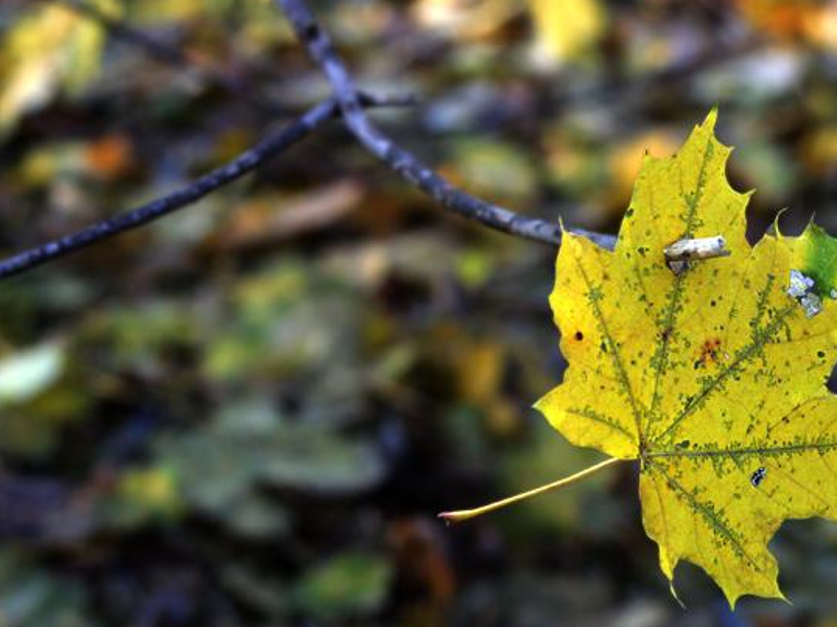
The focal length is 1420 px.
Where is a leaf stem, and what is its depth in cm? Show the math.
Location: (526, 493)
Edge pixels: (445, 520), (626, 459)
Size in the image = sqrt((626 - 445)^2 + (520 - 459)^2) = 191 px
Actual size ≈ 4.8 cm
Distance = focal length * actual size / size in the image = 1420 * 4.8 / 191 = 35.7 cm
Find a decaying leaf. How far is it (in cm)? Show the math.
Location: (714, 369)
Edge pixels: (658, 159), (775, 593)
Size in the image = sqrt((775 - 658)^2 + (593 - 159)^2) = 449 px
Actual size ≈ 12.1 cm
Distance = focal length * actual size / size in the image = 1420 * 12.1 / 449 = 38.3 cm
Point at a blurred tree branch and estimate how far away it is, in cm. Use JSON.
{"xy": [268, 147], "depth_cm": 42.1}
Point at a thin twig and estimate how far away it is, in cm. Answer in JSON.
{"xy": [147, 210], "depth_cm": 39.8}
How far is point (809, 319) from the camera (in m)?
0.38
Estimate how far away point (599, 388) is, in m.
0.38
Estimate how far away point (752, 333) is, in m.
0.38
